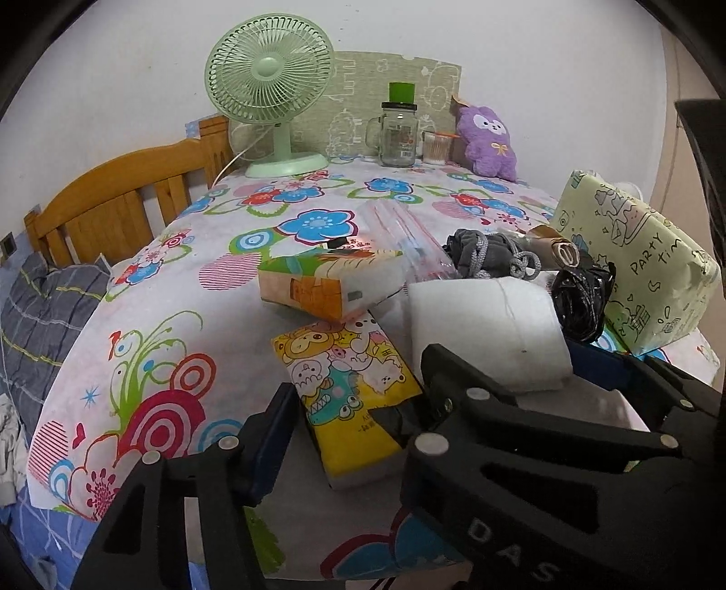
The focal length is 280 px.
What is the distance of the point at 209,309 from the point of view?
0.560 ft

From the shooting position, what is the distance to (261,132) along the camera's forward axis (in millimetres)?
515

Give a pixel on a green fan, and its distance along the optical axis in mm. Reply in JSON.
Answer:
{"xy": [267, 86], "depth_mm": 302}

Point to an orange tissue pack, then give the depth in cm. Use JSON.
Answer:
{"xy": [326, 286], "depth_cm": 11.7}

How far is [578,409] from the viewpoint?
0.11 meters

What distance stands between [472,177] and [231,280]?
0.51m

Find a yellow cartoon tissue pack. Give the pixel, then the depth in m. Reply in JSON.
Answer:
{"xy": [345, 399], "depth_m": 0.098}

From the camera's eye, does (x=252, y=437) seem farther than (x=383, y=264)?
No

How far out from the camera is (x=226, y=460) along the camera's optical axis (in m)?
0.06

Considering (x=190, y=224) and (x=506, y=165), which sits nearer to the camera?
(x=190, y=224)

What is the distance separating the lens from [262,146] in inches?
21.40

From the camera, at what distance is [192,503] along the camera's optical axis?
0.08 metres

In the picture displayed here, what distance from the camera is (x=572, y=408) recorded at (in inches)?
4.55

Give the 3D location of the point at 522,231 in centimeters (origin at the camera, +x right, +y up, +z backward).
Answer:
(18.9, 10.4, -29.0)

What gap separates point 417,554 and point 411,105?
612 millimetres

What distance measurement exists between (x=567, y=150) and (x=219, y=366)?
1.03 metres

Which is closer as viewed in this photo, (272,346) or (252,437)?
(252,437)

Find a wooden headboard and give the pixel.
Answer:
[113,204]

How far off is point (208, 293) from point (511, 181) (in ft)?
2.10

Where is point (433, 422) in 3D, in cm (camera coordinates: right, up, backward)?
(2.4, -3.7, -9.2)

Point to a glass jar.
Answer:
(399, 131)

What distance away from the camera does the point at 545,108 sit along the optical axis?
0.51 metres

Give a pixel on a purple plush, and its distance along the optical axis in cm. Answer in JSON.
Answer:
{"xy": [488, 140], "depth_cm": 48.9}
